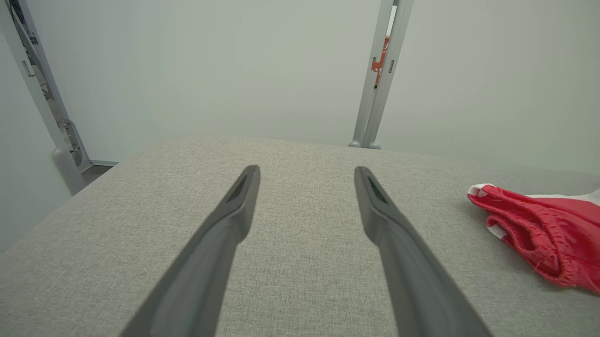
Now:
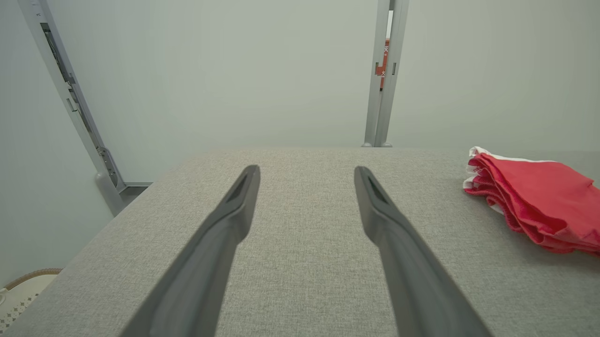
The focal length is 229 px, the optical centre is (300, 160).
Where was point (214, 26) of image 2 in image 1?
out of view
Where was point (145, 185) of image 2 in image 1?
[110, 165]
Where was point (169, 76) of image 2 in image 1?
[146, 46]
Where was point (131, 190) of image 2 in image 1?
[96, 168]
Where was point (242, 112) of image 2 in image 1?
[225, 96]
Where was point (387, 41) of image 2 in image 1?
[387, 38]
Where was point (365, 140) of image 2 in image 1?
[354, 138]
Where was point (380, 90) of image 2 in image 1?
[375, 87]
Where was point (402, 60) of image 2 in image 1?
[401, 58]
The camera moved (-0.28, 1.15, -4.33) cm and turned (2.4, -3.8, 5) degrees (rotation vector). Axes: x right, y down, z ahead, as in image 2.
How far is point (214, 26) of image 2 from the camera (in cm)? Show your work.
Match in image 1: out of view, so can't triangulate
Estimated depth ≈ 64.9 cm
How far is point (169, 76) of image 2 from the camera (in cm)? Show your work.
Match in image 1: (146, 46)
Lens distortion: small
Without the rotation = (146, 46) rotated by (-2.4, 3.8, -5) degrees = (161, 74)
Parallax in x = 161 - 169 = -8 px, too small to triangulate
Estimated depth ≈ 72.2 cm
